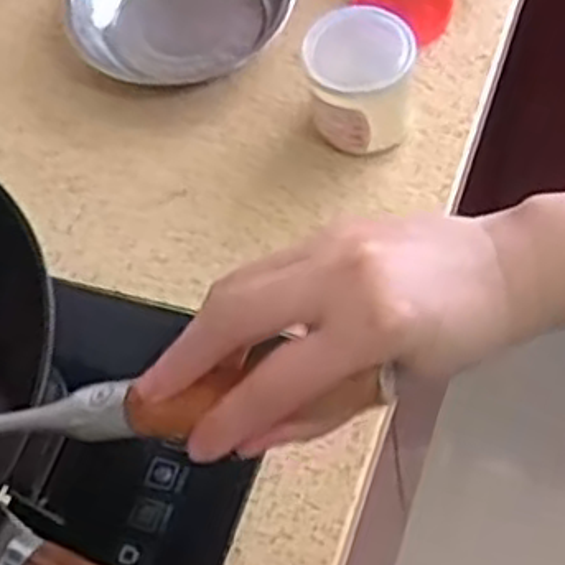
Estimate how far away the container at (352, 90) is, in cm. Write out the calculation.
Opposite edges: (359, 5), (359, 156)
Real span ≈ 12.4 cm
Span in pixels = 156 - 5 = 151 px
Focal length ≈ 990 px
Depth = focal length * real span / span in pixels = 990 * 12.4 / 151 = 81.3 cm
